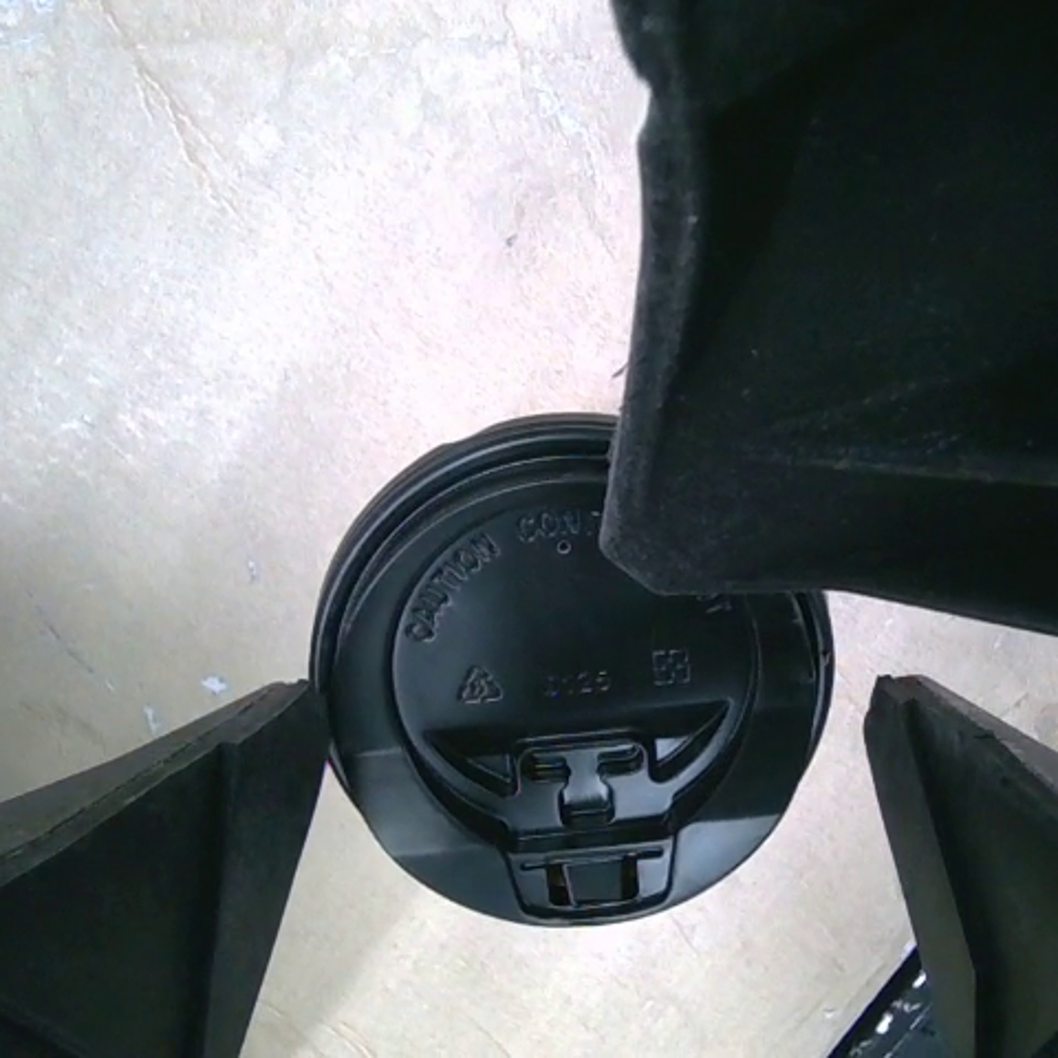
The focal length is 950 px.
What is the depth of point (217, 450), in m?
0.260
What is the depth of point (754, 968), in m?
0.306
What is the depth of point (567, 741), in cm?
15.6
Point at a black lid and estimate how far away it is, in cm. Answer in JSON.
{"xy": [578, 715], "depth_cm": 15.5}
